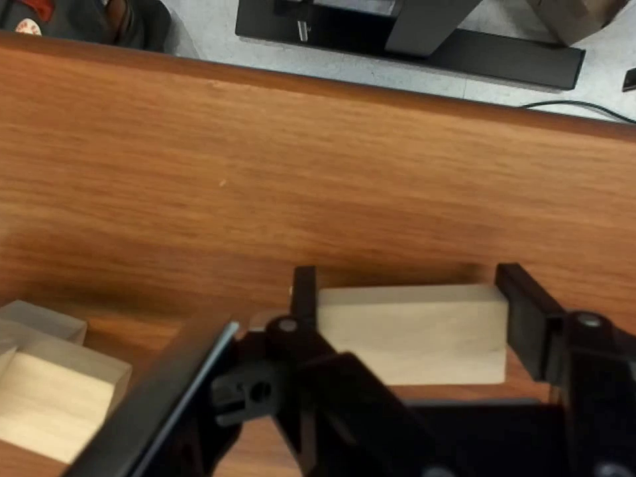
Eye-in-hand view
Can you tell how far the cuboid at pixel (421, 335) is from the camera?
roughly 15.4 cm
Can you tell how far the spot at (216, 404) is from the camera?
roughly 11.0 cm
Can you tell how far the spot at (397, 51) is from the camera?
roughly 85.5 cm
